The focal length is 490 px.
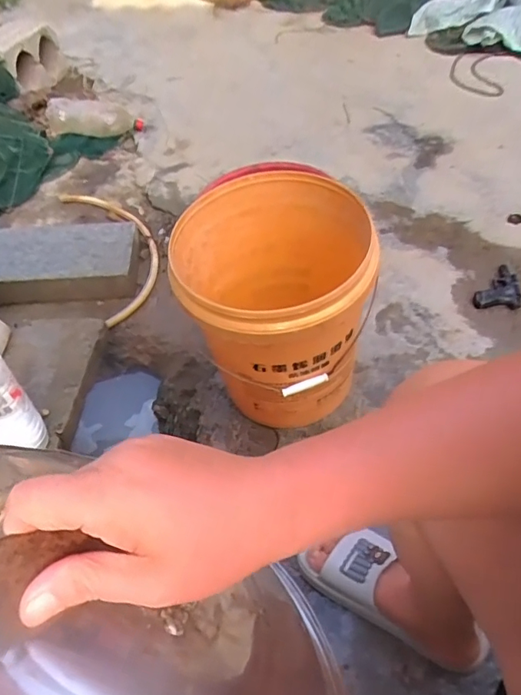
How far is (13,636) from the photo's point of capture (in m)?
0.218

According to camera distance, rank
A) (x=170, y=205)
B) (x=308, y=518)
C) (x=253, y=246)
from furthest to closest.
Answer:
(x=170, y=205)
(x=253, y=246)
(x=308, y=518)

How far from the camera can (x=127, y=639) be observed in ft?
0.829

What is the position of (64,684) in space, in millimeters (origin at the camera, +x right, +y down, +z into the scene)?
(-87, 150, 218)

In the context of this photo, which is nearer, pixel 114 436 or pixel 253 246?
pixel 253 246

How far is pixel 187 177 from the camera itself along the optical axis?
158.8cm

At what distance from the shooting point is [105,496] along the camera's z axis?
0.710ft

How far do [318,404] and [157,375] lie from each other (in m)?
0.466

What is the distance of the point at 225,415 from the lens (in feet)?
3.377

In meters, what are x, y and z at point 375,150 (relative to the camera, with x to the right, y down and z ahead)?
(0.391, -0.671, 1.666)

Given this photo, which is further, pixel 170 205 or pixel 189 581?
pixel 170 205

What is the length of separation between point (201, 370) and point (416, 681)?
0.680 m

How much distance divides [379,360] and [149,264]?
699 millimetres

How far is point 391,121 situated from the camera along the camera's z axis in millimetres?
1880

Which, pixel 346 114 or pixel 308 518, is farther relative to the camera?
pixel 346 114

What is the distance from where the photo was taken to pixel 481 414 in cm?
27.7

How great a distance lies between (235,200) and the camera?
844mm

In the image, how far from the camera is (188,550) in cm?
22.0

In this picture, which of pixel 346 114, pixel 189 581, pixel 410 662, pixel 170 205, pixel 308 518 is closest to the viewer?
pixel 189 581

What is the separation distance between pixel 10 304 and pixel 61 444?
638 mm

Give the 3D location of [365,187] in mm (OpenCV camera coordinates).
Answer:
(341, -519, 1593)

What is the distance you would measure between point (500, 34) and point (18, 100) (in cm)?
204.7

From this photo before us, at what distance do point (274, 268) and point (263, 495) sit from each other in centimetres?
82.6
